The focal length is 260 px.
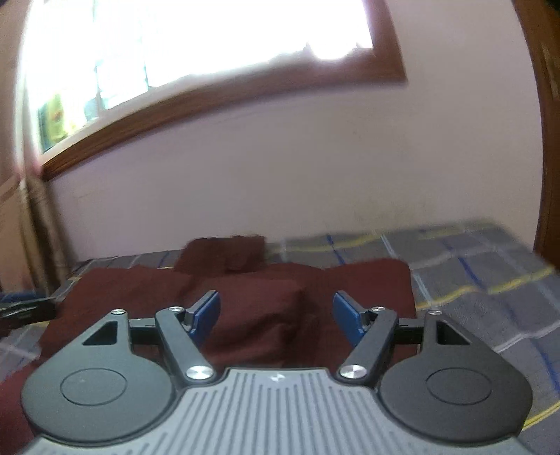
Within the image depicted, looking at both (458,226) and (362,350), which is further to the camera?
(458,226)

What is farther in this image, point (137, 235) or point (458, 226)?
point (137, 235)

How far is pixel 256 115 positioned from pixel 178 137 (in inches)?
7.38

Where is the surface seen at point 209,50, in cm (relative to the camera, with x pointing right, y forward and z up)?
(-17.1, 48.5, 43.5)

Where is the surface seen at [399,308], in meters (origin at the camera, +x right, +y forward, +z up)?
(0.127, 0.255, -0.078)

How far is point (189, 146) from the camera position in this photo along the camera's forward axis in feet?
1.77

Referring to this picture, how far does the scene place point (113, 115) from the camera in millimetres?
533

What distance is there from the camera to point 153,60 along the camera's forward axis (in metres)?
0.52

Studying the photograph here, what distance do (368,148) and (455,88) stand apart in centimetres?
27.0

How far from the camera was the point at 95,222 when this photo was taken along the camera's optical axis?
0.64m

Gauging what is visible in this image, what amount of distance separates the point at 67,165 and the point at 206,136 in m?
0.49

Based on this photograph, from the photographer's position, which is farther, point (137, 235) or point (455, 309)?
point (137, 235)

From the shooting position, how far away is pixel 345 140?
0.50m

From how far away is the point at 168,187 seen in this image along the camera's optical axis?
1.906 feet

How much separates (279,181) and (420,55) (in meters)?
0.44

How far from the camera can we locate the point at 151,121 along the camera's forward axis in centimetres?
51.8

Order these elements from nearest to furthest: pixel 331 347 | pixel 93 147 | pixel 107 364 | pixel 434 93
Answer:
pixel 107 364 < pixel 331 347 < pixel 434 93 < pixel 93 147

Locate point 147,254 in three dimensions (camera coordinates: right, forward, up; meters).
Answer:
(-0.361, 0.636, -0.049)

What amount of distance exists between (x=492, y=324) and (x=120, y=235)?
827 mm

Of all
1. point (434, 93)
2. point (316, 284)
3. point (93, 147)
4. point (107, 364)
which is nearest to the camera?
point (107, 364)

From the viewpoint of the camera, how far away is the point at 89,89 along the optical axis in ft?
1.83

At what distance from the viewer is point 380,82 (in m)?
0.45

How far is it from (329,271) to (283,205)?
0.25m
